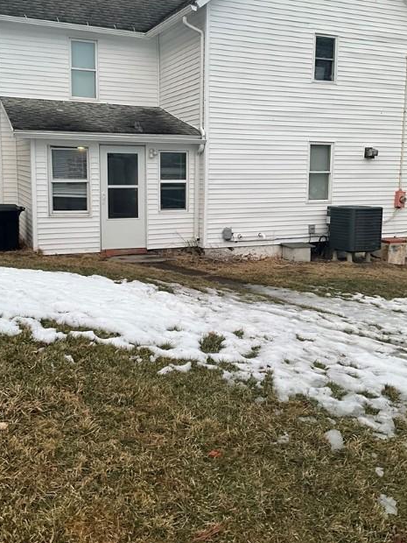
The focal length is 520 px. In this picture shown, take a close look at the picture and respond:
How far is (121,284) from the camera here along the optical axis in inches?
282

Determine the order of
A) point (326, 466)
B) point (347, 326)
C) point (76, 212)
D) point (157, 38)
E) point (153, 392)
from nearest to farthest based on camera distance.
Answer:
point (326, 466), point (153, 392), point (347, 326), point (76, 212), point (157, 38)

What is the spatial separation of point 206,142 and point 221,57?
1855mm

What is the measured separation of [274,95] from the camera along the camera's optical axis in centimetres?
1185

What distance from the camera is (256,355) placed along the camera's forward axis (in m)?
4.88

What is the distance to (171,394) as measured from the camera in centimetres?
390

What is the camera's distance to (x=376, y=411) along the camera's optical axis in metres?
4.02

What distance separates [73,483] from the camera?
280 cm

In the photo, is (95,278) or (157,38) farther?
(157,38)

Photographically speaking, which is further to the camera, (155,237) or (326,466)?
(155,237)

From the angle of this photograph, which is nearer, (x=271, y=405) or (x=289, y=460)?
(x=289, y=460)

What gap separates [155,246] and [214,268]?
1.71 m

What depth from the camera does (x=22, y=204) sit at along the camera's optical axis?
11.9 meters

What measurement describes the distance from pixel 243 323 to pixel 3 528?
3.72 m

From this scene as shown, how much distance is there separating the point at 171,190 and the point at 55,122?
2.88m

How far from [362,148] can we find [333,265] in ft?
11.2

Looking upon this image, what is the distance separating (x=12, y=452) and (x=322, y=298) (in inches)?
246

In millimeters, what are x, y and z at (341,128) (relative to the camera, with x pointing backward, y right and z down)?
(-12777, 3444, -3568)

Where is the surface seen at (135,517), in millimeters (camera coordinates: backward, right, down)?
(-2644, -344, 1231)

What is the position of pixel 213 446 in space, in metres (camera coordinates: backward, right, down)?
(-3.35, 0.06, 1.11)

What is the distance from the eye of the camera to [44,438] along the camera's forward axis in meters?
3.12

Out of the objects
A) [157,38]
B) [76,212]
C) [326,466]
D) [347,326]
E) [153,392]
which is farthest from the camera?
[157,38]

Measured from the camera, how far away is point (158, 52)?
507 inches
